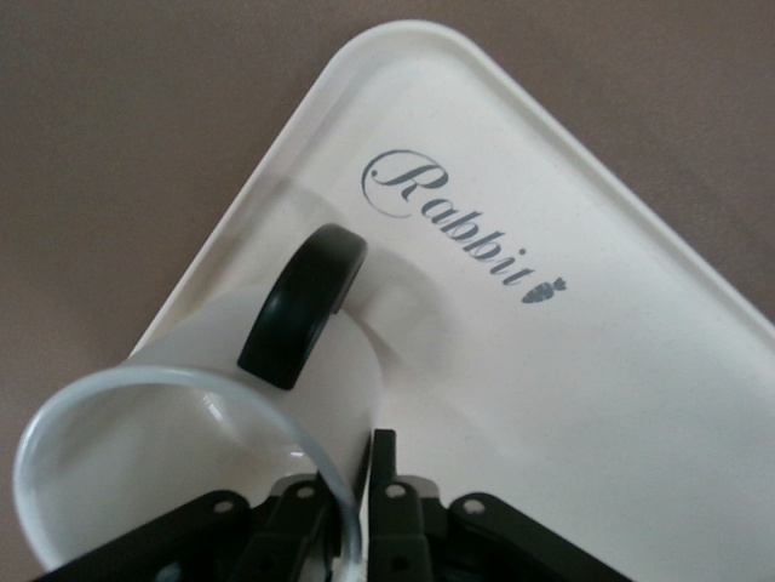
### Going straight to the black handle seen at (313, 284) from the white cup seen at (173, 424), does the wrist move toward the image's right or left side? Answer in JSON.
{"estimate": "right"}

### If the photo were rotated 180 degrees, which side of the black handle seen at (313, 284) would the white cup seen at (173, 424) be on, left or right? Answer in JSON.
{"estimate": "right"}

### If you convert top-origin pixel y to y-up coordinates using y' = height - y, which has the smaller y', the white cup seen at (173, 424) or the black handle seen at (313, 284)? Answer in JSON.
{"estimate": "the white cup"}

